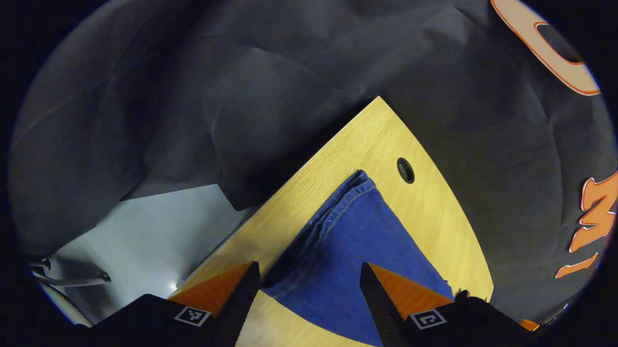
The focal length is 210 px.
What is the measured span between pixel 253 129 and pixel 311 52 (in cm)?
29.0

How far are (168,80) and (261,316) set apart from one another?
0.522 metres

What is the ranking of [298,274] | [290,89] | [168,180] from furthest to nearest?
[168,180], [290,89], [298,274]

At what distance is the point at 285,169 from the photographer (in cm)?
72.3

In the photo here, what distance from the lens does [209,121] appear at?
0.515 m

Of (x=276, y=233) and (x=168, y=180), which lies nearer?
(x=276, y=233)

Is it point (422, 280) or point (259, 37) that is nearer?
point (422, 280)

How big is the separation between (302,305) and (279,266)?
0.056 meters

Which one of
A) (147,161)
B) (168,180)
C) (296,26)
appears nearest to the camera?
(296,26)

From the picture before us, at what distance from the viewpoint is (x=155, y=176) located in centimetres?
64.4

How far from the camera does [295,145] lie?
621 millimetres

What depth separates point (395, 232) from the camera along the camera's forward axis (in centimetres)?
27.4

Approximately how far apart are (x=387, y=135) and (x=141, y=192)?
952 millimetres

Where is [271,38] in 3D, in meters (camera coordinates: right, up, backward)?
(-0.080, 0.328, -0.341)

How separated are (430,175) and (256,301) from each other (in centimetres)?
46.1

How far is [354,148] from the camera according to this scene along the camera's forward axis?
1.018ft

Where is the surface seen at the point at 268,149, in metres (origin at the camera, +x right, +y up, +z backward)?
(-0.128, 0.085, -0.633)

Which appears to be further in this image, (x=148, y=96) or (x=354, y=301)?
(x=148, y=96)

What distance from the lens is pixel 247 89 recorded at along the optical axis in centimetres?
44.9

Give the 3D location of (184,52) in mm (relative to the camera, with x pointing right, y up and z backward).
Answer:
(-262, 294, -299)

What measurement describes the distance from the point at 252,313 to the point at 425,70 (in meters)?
0.533

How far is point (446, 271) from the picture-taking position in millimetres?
324

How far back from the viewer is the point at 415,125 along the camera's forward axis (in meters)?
0.447
